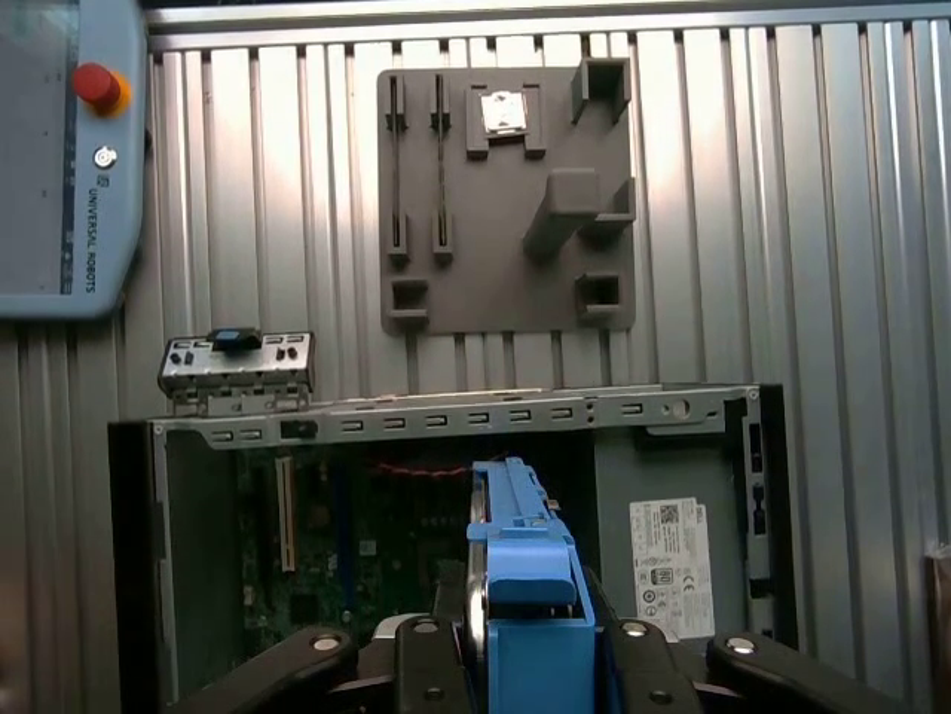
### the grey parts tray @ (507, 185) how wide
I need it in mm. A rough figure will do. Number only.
201

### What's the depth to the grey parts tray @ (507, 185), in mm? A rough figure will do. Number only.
480

